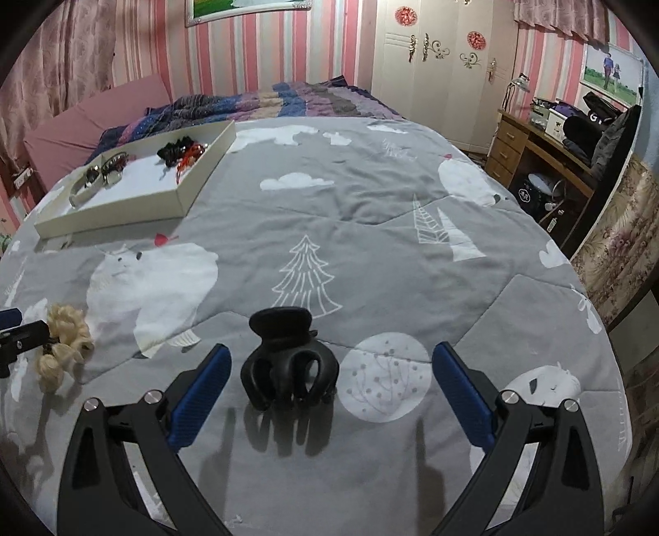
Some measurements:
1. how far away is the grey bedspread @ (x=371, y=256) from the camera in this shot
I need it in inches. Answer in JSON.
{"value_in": 8.0}
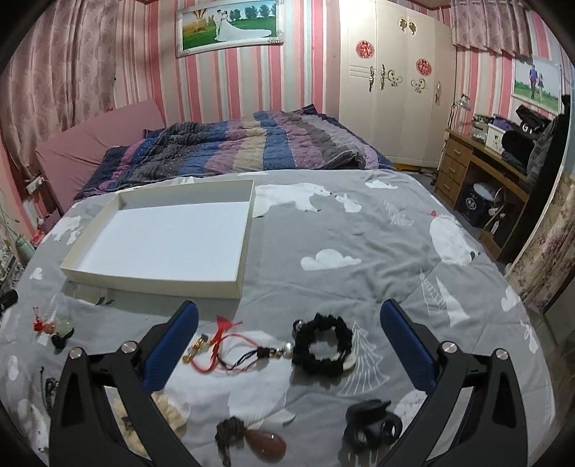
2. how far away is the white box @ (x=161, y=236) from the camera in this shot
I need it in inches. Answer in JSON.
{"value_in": 13.1}
